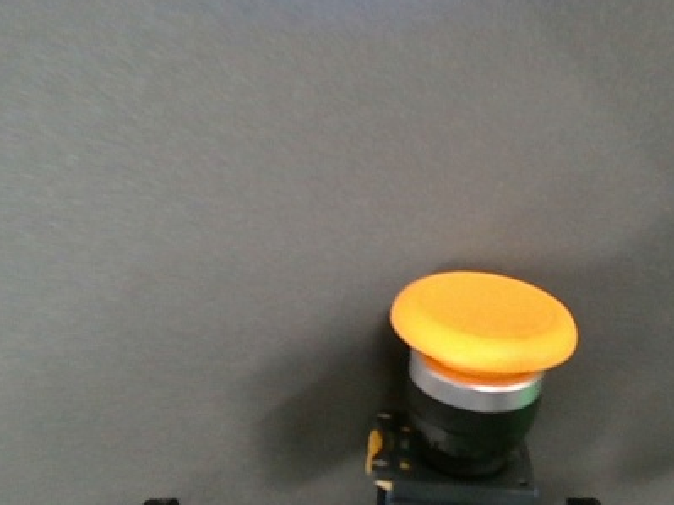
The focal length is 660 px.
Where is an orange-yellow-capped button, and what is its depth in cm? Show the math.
Pixel: (490, 326)
Endpoints: (394, 326), (576, 326)
Span in pixels = 576 - 394 = 182 px
Actual span ~ 3.7 cm
Distance = focal length * actual span / span in pixels = 660 * 3.7 / 182 = 13.4 cm
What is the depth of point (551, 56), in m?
0.14
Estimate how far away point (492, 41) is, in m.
0.14
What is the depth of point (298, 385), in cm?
16.6
